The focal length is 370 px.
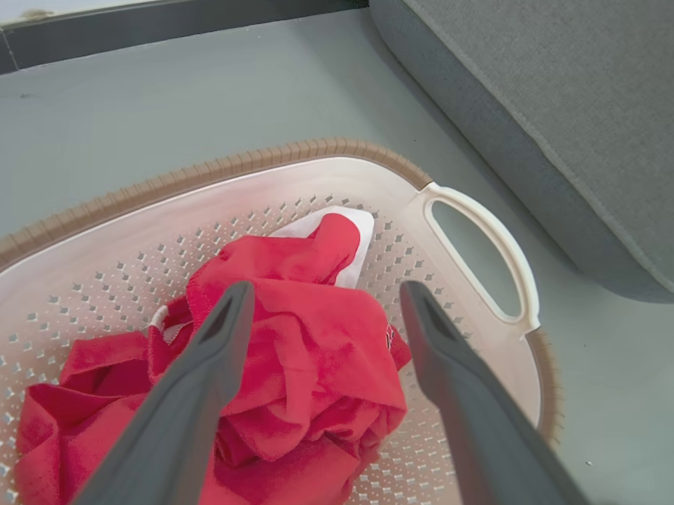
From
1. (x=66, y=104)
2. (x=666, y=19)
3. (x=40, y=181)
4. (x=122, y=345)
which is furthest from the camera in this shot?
(x=66, y=104)

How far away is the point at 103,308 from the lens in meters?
0.222

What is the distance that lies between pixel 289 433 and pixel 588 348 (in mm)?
416

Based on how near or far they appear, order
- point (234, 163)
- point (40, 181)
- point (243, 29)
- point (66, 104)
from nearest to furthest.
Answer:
point (234, 163), point (40, 181), point (66, 104), point (243, 29)

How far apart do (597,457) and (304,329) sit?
40.3 cm

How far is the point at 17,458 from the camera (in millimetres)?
167

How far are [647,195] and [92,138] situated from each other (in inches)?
19.94

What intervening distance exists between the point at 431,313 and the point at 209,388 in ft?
0.168

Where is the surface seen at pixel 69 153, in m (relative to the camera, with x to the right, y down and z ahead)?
(-0.243, -0.090, 0.326)

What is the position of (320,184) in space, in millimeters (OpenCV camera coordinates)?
(-11, -46, 248)

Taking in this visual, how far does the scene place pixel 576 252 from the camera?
0.426m

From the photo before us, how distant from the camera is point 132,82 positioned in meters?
0.378

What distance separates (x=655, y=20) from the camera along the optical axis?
0.850ft

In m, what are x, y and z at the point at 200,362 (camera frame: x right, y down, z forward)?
(-0.028, 0.023, 0.078)

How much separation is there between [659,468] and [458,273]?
1.278 feet

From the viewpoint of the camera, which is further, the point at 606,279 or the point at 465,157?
the point at 465,157

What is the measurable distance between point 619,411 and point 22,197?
2.075ft

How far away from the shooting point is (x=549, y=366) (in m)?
0.212

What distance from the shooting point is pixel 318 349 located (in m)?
0.161

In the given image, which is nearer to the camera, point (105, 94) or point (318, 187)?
point (318, 187)

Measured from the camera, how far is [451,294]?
258 millimetres

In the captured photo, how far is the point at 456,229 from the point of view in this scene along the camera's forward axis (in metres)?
0.440

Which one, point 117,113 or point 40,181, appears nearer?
point 40,181
